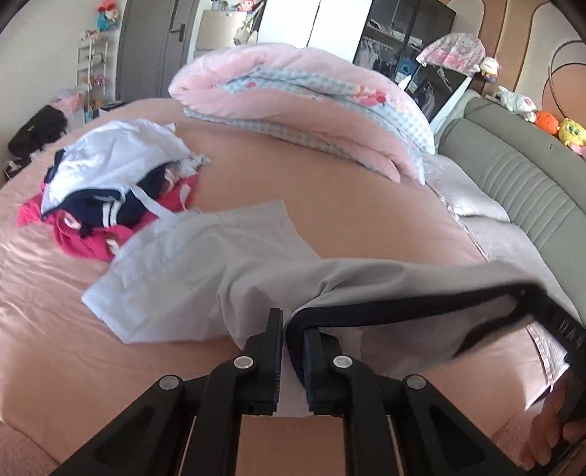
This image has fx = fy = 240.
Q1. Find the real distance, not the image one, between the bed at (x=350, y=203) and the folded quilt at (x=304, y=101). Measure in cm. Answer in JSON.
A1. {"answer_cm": 35.9}

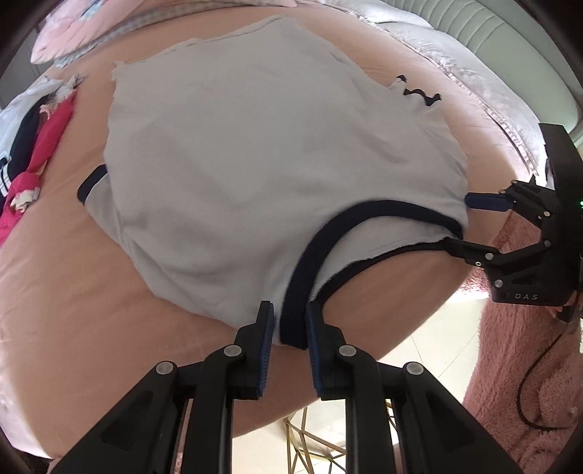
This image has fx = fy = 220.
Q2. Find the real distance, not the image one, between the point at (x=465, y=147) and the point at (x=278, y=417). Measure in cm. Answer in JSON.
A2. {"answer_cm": 39.2}

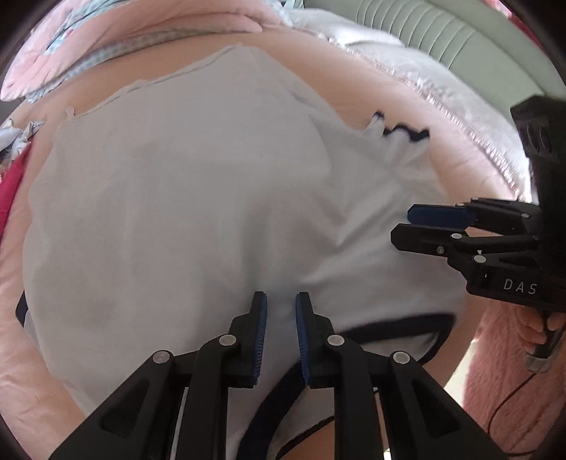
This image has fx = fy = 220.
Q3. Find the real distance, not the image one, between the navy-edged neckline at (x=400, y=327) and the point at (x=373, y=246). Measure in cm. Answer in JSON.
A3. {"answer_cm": 6.1}

